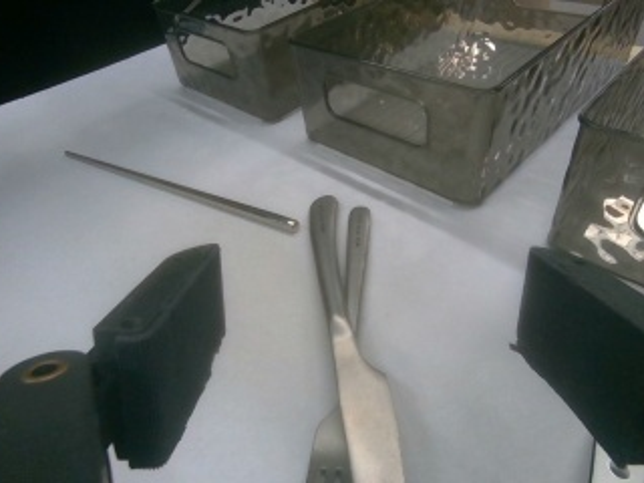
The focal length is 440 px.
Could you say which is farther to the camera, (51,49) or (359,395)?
(51,49)

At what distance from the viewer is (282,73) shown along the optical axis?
353 mm

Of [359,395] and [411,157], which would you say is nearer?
[359,395]

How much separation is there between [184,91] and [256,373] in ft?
1.098

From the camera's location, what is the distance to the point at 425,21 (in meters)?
0.391

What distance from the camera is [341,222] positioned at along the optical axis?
0.272 meters

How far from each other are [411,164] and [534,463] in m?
0.177

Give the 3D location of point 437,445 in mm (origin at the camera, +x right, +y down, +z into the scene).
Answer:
(45, 80, 170)

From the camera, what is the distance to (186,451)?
18.0 cm

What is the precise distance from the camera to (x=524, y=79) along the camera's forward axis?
230 mm

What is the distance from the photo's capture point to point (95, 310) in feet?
0.796

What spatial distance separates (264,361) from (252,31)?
0.240 metres

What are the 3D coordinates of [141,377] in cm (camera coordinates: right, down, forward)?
(-2.6, 2.0, 6.4)

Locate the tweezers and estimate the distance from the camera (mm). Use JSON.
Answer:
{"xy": [190, 194], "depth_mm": 311}

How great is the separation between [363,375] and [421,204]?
0.133 m

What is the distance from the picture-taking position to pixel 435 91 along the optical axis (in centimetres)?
23.0

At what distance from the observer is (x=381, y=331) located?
0.211 m

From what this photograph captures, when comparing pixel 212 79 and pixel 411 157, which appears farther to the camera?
pixel 212 79
